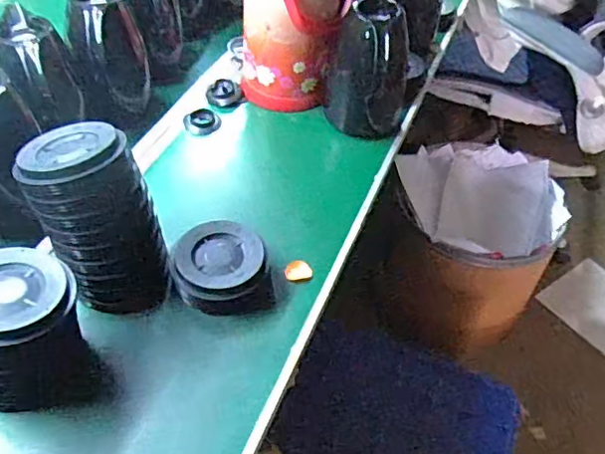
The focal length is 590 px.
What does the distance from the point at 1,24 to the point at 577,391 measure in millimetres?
1393

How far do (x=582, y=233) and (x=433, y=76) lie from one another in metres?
0.764

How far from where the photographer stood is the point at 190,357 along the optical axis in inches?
27.09

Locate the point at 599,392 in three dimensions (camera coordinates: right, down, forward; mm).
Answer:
(716, 399, 1425)

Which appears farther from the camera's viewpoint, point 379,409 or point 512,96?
point 512,96

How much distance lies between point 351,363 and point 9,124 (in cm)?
67.2

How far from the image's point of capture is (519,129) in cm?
166.6

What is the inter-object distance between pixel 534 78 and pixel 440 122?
0.271m

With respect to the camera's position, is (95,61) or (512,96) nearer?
(95,61)

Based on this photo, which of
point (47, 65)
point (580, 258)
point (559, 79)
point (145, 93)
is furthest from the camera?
point (580, 258)

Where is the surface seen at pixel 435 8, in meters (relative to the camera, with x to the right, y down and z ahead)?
(0.260, -0.427, 1.156)

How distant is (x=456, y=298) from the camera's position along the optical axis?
1.337 m

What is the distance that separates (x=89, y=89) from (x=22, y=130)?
0.147 meters

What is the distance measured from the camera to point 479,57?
5.105 ft

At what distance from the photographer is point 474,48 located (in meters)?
1.550

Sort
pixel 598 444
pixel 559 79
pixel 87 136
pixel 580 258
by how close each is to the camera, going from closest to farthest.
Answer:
pixel 87 136 → pixel 598 444 → pixel 559 79 → pixel 580 258

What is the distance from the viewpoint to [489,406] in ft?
3.495

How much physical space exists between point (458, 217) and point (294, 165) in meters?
0.699

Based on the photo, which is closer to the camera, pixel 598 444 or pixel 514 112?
pixel 598 444

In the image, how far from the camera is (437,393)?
1.096 meters

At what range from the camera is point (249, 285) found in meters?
0.731

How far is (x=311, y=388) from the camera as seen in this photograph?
3.312 feet

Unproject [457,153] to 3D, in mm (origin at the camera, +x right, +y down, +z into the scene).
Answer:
(407, -192, 1554)
